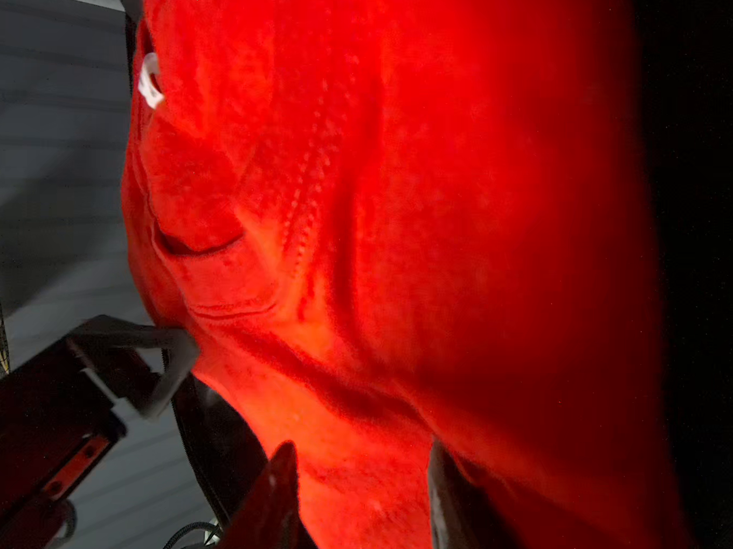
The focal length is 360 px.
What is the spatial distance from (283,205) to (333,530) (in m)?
0.104

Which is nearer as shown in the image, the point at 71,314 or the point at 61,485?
the point at 61,485

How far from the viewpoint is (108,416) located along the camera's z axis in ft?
0.710

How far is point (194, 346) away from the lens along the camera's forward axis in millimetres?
180

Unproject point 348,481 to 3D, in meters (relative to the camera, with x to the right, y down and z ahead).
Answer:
(-0.006, 0.060, 0.115)

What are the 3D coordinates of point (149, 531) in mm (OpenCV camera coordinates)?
(-422, 468, 728)

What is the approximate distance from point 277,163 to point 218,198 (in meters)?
0.045

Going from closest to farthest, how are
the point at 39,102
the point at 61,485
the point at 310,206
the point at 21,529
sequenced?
the point at 310,206 < the point at 21,529 < the point at 61,485 < the point at 39,102

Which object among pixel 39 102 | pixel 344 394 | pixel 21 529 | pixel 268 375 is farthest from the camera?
pixel 39 102

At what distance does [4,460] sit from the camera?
0.566 ft

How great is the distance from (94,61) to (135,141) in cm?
58.9

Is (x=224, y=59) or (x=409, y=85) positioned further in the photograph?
(x=224, y=59)

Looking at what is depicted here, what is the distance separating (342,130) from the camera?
62mm

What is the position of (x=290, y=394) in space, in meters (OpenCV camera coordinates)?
(-0.025, 0.036, 0.119)

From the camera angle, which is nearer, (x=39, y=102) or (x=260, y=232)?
(x=260, y=232)

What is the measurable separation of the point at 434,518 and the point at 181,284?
0.365 feet

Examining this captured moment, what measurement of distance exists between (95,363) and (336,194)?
0.210 metres

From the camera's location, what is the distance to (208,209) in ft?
0.376

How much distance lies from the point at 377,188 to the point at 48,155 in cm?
70.2

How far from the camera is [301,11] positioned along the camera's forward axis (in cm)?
5.9

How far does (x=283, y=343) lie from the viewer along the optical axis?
11.3 centimetres

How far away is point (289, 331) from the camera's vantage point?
0.107 m

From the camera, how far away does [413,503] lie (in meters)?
0.101
